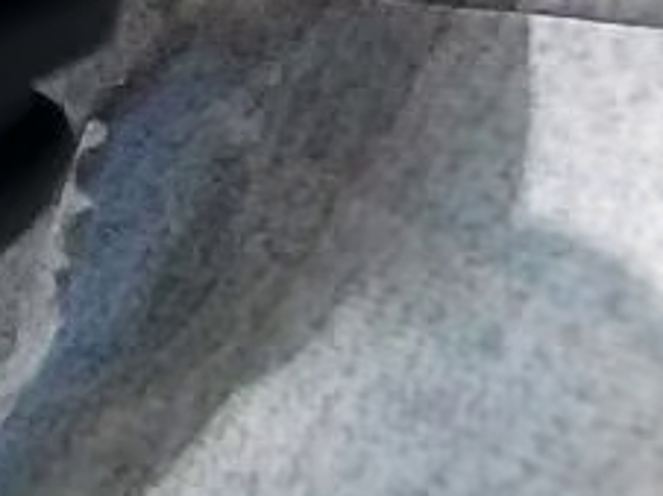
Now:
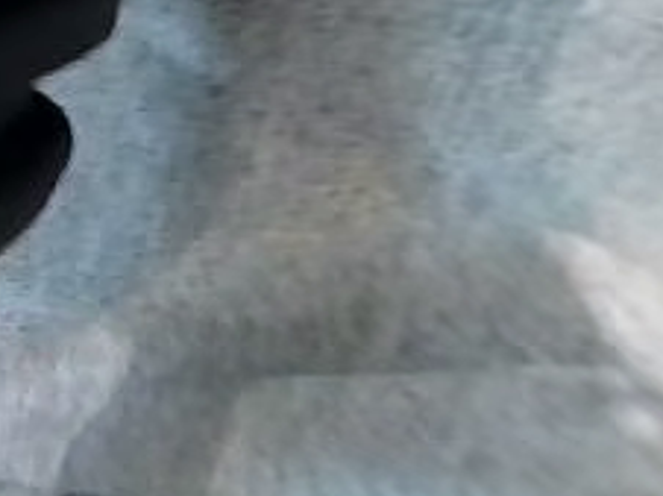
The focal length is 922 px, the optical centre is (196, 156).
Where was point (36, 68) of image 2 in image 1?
on the gripper
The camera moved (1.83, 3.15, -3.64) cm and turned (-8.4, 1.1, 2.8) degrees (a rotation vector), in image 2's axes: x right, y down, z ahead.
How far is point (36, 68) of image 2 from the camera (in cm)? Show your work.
Same point in image 1: it moves with the camera, so can't triangulate
Depth: about 6.3 cm
